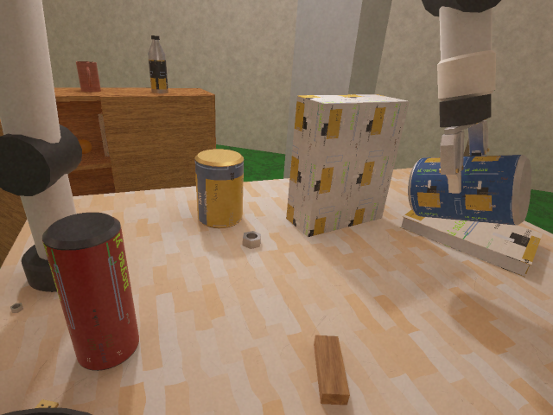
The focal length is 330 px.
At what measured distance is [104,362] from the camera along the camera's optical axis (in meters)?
0.285

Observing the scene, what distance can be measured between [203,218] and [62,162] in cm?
22.0

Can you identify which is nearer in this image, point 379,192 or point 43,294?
point 43,294

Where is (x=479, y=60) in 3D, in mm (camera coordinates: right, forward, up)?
(198, 322, 144)

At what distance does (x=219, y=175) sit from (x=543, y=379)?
1.416 feet

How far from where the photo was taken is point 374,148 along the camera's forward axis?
1.669 ft

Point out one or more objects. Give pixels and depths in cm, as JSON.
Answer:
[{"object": "book", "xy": [480, 239], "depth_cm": 50.4}, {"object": "can", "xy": [219, 188], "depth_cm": 49.0}, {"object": "block", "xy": [330, 371], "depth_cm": 29.1}]

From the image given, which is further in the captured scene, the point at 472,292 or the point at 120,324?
the point at 472,292

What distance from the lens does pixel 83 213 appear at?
269mm

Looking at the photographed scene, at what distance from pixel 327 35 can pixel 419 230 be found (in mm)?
1246

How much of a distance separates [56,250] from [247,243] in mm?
271

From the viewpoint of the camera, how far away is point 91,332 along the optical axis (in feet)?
0.877

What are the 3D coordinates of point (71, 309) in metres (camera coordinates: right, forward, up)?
(-0.160, 0.257, -0.080)

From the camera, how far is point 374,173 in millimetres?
533

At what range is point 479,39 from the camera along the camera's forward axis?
0.321 m

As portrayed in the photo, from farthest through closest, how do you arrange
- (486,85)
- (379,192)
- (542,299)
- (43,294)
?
(379,192) > (542,299) > (43,294) > (486,85)

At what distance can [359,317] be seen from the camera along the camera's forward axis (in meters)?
0.371

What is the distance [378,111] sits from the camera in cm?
48.2
